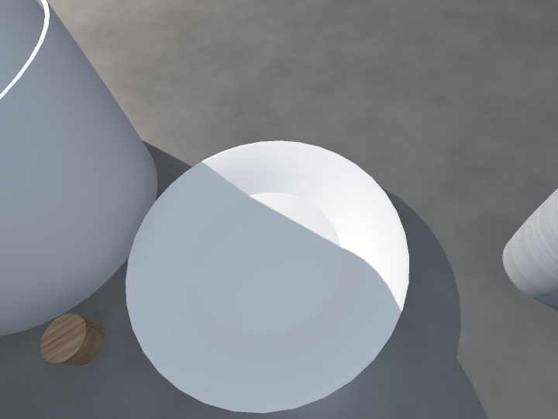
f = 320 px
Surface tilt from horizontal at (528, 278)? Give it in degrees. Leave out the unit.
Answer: 85
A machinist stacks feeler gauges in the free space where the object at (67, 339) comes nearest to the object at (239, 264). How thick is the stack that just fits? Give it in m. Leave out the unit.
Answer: 0.029
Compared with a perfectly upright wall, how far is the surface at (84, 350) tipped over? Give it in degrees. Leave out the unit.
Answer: 0
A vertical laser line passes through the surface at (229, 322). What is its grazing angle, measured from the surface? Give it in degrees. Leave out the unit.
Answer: 90
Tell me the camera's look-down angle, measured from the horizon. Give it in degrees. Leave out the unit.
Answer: 59
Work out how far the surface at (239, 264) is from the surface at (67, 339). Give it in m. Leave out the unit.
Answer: 0.127
